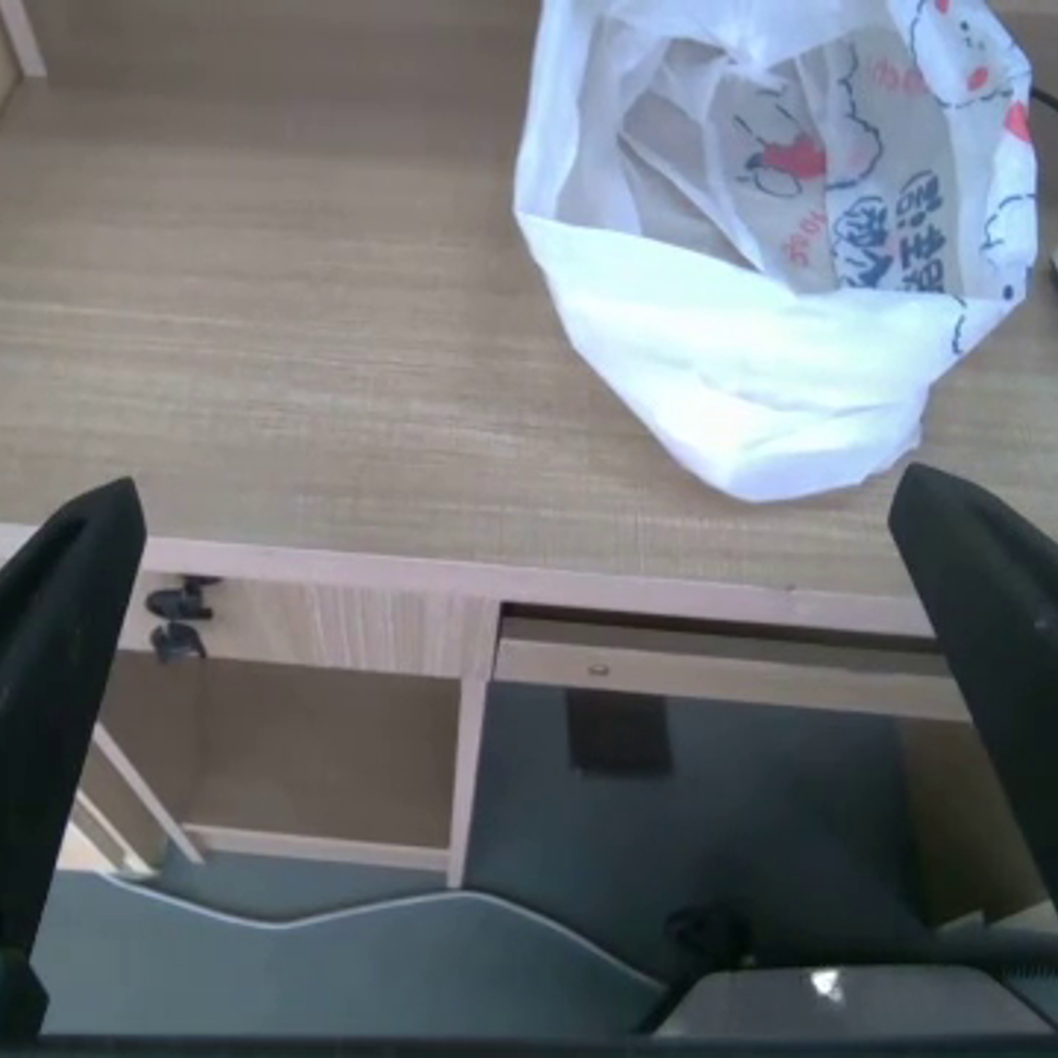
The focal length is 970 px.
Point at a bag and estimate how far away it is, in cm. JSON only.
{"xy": [780, 163], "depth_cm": 54.9}
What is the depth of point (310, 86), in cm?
59.2
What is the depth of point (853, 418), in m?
0.404
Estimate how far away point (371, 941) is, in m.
0.989
